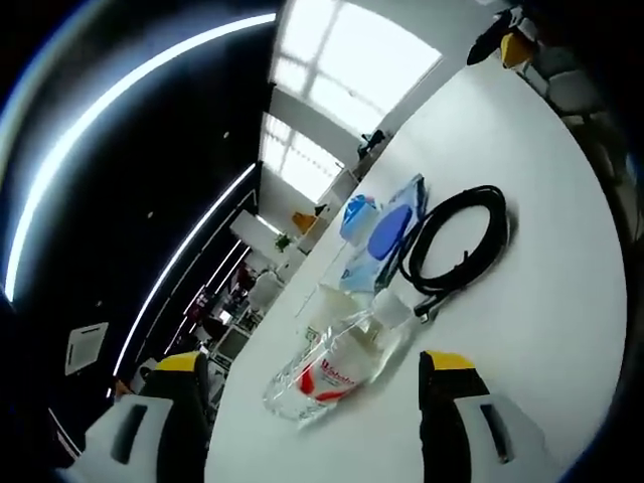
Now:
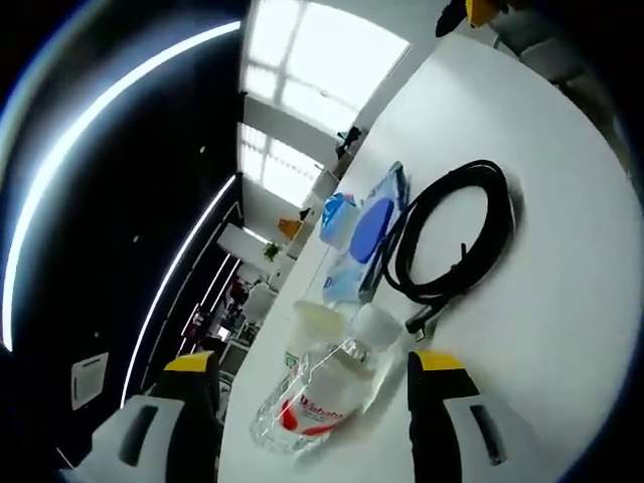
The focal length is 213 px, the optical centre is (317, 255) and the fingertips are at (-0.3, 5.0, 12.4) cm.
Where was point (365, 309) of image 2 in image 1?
[382, 293]
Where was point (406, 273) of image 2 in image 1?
[416, 269]
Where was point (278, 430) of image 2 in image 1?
[292, 394]
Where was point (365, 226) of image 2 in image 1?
[384, 228]
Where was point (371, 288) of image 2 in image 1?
[386, 281]
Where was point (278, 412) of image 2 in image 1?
[297, 374]
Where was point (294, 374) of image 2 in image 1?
[316, 343]
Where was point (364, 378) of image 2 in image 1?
[374, 355]
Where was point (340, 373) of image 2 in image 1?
[354, 348]
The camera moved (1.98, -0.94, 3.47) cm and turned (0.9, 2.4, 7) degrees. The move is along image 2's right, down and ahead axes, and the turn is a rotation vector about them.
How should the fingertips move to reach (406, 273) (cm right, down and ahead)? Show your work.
Match in image 1: (416, 269)
Lens distortion: small
Corrected for the turn = (416, 269) rotated by (-0.9, -2.4, -7) degrees = (407, 261)
Disparity in y = 261 - 273 = -12 px
Pixels from centre = 261 - 255 = 6 px
Depth = (focal length · move down - pixels from centre · move ahead) / disparity = (213 · (-0.94) - 6 · 3.47) / (-12) = (-200.22 - 20.82) / (-12) = -221.04 / (-12) = 18.4 cm
Right of the camera ≈ 8.2 cm
Down from the camera ≈ 1.7 cm
Offset = (right, down, depth) - fingertips = (8.2, 1.7, 18.4) - (-0.3, 5.0, 12.4) = (8.5, -3.3, 6.0) cm
Is that point where the fingertips would close? no
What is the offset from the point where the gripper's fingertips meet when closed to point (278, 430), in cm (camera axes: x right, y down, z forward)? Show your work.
Match in image 1: (292, 394)
Lens distortion: too large to triangulate
Estimated depth ≈ 12.9 cm
Right of the camera ≈ -3.2 cm
Down from the camera ≈ 14.4 cm
Offset = (right, down, depth) - fingertips = (-3.2, 14.4, 12.9) - (-0.3, 5.0, 12.4) = (-2.9, 9.4, 0.5) cm
Is that point where the fingertips would close? no
